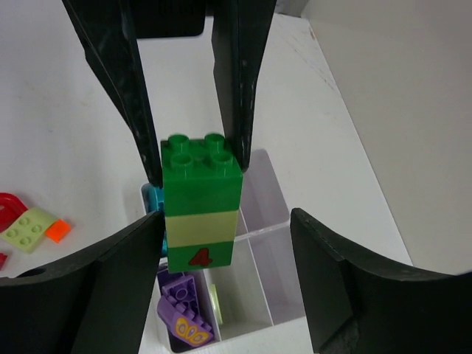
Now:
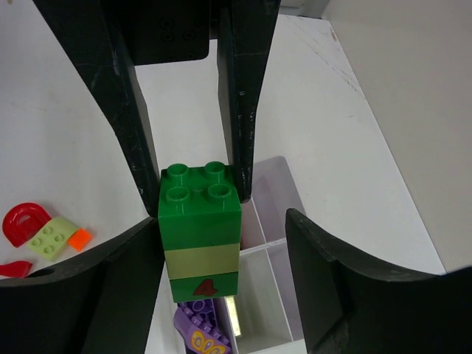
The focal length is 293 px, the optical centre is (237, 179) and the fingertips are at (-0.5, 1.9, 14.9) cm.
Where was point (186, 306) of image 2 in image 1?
[170, 294]
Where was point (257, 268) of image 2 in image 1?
[239, 257]
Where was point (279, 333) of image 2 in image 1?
[260, 319]
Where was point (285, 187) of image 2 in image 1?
[266, 180]
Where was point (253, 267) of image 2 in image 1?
[235, 256]
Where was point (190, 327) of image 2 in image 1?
[174, 314]
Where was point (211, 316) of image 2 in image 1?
[193, 305]
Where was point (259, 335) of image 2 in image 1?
[240, 322]
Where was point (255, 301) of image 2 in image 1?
[236, 289]
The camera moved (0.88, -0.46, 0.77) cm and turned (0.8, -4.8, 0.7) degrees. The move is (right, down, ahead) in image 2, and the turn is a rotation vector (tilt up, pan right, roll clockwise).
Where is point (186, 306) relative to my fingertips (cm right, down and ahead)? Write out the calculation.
Same point in image 1: (170, 294)
Lens distortion: small, but the parallax is too slight for a reliable depth
Depth ≈ 30.0 cm
Right of the camera ≈ -5.2 cm
Down from the camera ≈ 13.2 cm
From the fingertips = (right, down, depth) - fingertips = (-5.2, 13.2, 30.0) - (-0.5, 1.9, 14.9) = (-4.7, 11.3, 15.1) cm
If I closed now, would that point be between the fingertips? no
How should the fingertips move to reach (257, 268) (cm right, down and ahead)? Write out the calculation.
Same point in image 1: (239, 257)
Lens distortion: small
With the camera's turn undone = (239, 257) rotated by (-0.8, 4.8, -0.7) degrees = (265, 262)
Parallax in x = 265 - 257 = 8 px, too small to triangulate
Depth ≈ 33.5 cm
Right of the camera = (x - centre x) × depth / focal length = (257 - 237) × 33.5 / 293 = 2.3 cm
Down from the camera = (y - centre y) × depth / focal length = (268 - 179) × 33.5 / 293 = 10.2 cm
From the fingertips = (right, down, depth) - fingertips = (2.3, 10.2, 33.5) - (-0.5, 1.9, 14.9) = (2.8, 8.3, 18.6) cm
If I closed now, would that point be between the fingertips? no
